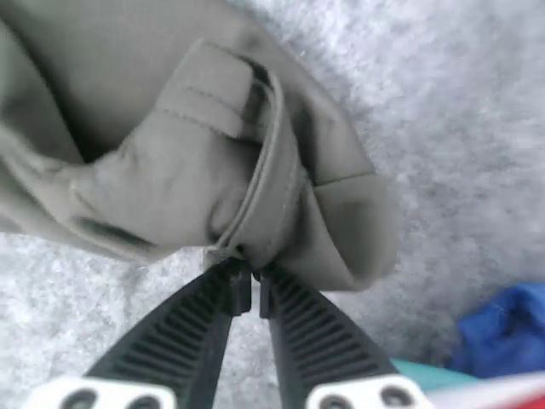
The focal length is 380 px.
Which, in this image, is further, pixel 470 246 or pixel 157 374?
pixel 470 246

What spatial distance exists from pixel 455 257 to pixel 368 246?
0.044 m

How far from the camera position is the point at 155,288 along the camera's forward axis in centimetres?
14.7

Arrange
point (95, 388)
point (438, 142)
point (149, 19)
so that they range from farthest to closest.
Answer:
point (438, 142)
point (149, 19)
point (95, 388)

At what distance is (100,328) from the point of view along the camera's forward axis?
0.492 feet

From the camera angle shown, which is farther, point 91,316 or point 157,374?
point 91,316

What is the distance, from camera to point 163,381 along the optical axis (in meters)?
0.078

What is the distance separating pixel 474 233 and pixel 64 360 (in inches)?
6.65

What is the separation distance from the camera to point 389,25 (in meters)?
0.124

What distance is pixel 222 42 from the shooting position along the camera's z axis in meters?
0.116

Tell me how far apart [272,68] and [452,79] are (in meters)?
0.063

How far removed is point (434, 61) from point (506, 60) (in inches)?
0.98

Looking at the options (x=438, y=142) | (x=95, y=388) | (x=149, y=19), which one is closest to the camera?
(x=95, y=388)

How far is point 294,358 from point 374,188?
64mm

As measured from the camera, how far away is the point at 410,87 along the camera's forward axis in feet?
0.430

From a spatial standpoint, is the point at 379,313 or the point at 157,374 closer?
the point at 157,374

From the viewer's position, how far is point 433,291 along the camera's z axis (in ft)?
0.511

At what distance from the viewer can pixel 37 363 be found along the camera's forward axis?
0.152m

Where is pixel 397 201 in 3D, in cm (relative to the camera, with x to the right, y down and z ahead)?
(4.3, -0.1, 14.3)

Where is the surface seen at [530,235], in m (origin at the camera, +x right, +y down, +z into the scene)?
(0.098, 0.012, 0.152)

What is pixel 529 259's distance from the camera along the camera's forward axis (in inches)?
6.11

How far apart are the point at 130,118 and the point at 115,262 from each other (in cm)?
5.4

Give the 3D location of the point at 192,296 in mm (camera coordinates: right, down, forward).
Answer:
(-24, 25, 104)
